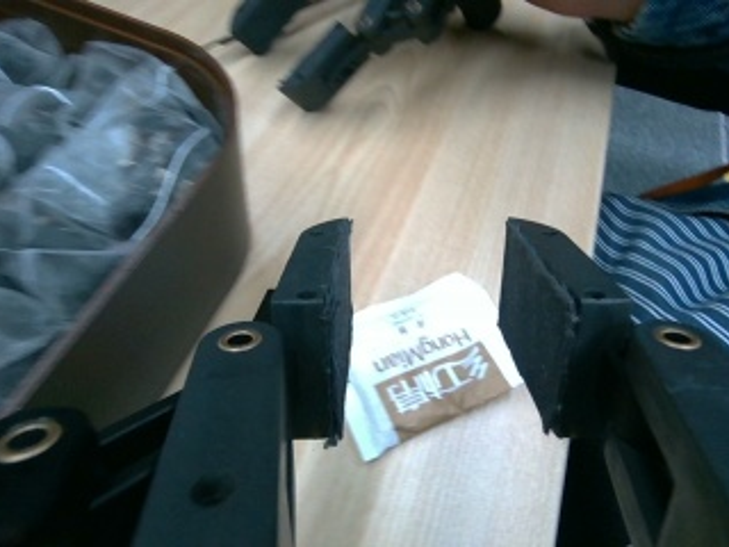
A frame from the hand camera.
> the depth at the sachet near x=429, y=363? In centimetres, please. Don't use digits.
Eighteen centimetres.
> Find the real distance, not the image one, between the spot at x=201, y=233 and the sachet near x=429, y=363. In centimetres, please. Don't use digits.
Nine centimetres.
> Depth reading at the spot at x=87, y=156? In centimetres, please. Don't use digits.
Fourteen centimetres.
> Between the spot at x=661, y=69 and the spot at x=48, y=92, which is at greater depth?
The spot at x=661, y=69.
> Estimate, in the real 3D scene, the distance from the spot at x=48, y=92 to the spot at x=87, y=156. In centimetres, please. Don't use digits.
Four centimetres.
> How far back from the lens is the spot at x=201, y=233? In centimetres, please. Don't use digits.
Fourteen centimetres.
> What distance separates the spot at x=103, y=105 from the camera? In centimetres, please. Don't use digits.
Fifteen centimetres.
